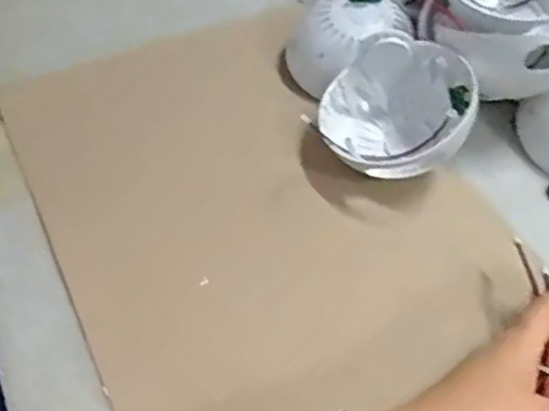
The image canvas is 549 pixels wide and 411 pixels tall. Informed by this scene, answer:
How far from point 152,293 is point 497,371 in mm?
226

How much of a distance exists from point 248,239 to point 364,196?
9.9 cm

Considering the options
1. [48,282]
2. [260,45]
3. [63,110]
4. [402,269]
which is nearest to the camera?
[48,282]

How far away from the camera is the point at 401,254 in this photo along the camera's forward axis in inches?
20.02

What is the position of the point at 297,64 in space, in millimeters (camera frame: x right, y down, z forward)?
(20, -126, 603)

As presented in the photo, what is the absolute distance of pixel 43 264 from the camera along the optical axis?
1.498 ft

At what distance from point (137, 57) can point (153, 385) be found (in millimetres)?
310

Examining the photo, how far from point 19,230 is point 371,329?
10.23 inches

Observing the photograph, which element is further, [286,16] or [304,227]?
[286,16]

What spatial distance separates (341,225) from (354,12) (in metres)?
0.183

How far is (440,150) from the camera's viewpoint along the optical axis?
1.600 ft

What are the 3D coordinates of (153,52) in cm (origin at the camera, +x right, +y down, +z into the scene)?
(-11.1, -14.1, 60.8)

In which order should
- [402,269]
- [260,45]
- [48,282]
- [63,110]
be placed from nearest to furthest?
[48,282], [402,269], [63,110], [260,45]

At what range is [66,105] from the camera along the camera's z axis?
22.42 inches

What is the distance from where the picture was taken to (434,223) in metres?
0.519

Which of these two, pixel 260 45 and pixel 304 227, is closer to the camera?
pixel 304 227

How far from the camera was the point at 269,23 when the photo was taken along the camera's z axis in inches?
25.43

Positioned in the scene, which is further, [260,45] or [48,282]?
[260,45]

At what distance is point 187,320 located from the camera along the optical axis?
1.536 feet

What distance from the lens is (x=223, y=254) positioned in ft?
1.641

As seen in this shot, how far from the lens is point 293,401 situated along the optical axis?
1.472ft

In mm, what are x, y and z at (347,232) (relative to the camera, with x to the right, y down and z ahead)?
(55, 20, 519)

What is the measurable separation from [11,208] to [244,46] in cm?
26.4
